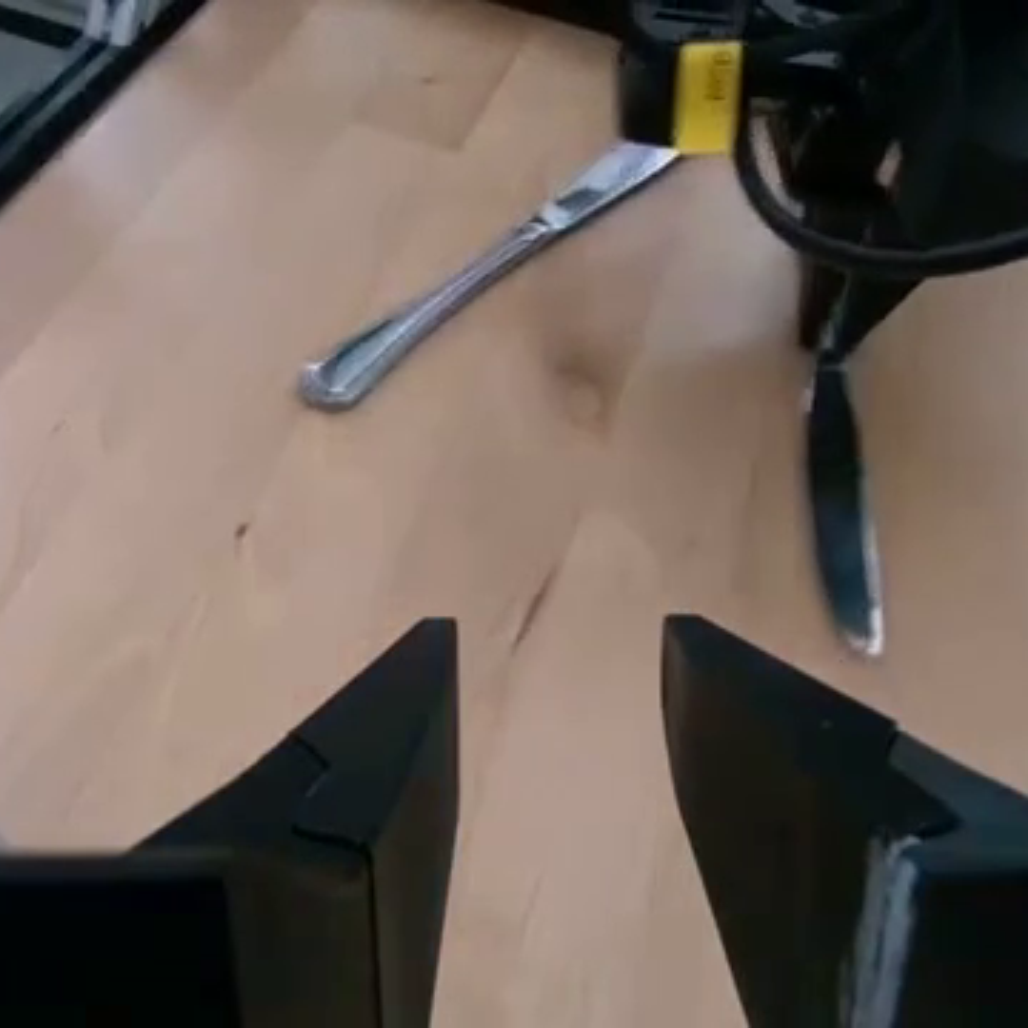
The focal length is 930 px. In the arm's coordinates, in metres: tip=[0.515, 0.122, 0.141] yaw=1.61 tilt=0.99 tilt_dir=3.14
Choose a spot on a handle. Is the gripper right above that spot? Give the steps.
Handle: at (344, 375)
Spot straight below the gripper: (475, 923)
Error right in the picture ≈ -0.044 m
Error up in the picture ≈ 0.162 m
Picture right, in the arm's axes = (cos(yaw), sin(yaw)) = (cos(1.61), sin(1.61)) = (-0.039, 0.999)
Picture up, in the arm's axes = (-sin(yaw), cos(yaw)) = (-0.999, -0.039)
Move = error right × picture right + error up × picture up = -0.044 × (-0.039, 0.999) + 0.162 × (-0.999, -0.039) = (-0.160, -0.050) m
Target = tip + move = (0.515, 0.122) + (-0.160, -0.050) = (0.355, 0.072) m
Distance to move = √((-0.160)² + (-0.050)²) = 0.168 m
Lined up (within 0.02 m)? 0.168 ≥ 0.02, so no
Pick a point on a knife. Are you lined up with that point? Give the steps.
Knife: at (832, 432)
Spot straight below the gripper: (475, 923)
Error right in the picture ≈ 0.116 m
Error up in the picture ≈ 0.151 m
Picture right, in the arm's axes = (cos(yaw), sin(yaw)) = (cos(1.61), sin(1.61)) = (-0.039, 0.999)
Picture up, in the arm's axes = (-sin(yaw), cos(yaw)) = (-0.999, -0.039)
Move = error right × picture right + error up × picture up = 0.116 × (-0.039, 0.999) + 0.151 × (-0.999, -0.039) = (-0.155, 0.110) m
Target = tip + move = (0.515, 0.122) + (-0.155, 0.110) = (0.360, 0.232) m
Distance to move = √((-0.155)² + 0.110²) = 0.190 m
Lined up (within 0.02 m)? 0.190 ≥ 0.02, so no
